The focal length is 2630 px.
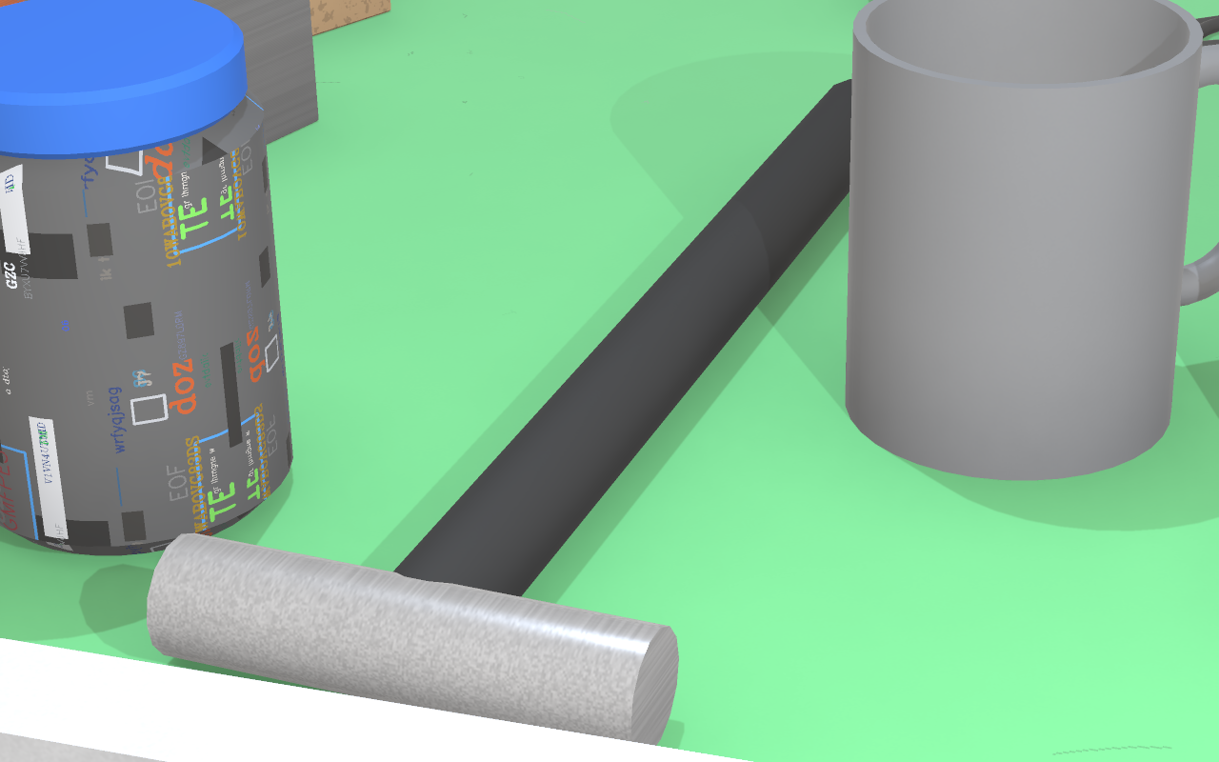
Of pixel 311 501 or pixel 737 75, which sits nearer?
pixel 311 501

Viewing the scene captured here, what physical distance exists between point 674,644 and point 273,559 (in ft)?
0.29

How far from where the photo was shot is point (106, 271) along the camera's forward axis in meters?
0.57

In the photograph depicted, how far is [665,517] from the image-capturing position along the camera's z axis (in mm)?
619

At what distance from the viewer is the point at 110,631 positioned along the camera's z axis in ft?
1.90

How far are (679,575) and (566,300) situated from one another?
0.493 feet

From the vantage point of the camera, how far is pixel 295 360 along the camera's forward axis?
69.8 centimetres

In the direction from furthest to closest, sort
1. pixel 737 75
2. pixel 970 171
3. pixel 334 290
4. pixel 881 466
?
1. pixel 737 75
2. pixel 334 290
3. pixel 881 466
4. pixel 970 171

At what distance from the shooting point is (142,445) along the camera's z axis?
591 mm

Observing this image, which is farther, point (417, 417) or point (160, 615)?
point (417, 417)

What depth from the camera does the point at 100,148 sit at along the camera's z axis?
56.1 centimetres

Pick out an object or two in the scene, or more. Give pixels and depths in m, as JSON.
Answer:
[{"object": "hammer", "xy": [519, 511], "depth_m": 0.576}]

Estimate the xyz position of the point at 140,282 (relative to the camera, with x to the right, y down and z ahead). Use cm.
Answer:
(-10.2, -2.1, 57.4)

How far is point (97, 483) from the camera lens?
23.36 inches

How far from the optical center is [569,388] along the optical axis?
2.051 feet

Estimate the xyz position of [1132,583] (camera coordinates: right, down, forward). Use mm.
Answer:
(117, 45, 588)

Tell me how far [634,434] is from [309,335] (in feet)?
0.41

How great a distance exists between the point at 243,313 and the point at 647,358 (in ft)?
0.34
